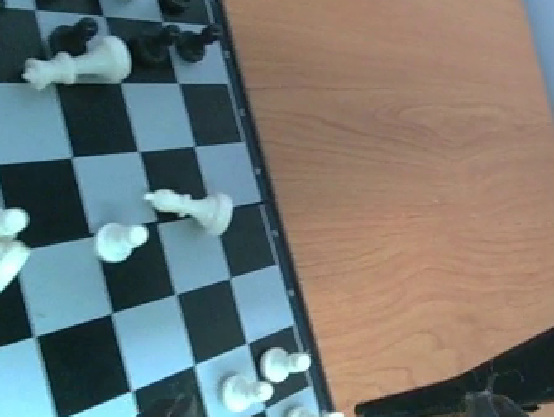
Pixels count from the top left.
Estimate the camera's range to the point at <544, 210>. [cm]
about 60.9cm

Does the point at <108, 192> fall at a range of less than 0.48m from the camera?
yes

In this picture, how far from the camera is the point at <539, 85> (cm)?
about 67.4cm

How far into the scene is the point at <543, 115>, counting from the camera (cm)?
about 65.9cm

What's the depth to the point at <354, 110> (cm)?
about 43.3cm

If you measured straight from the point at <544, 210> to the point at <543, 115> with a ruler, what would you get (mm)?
about 114mm

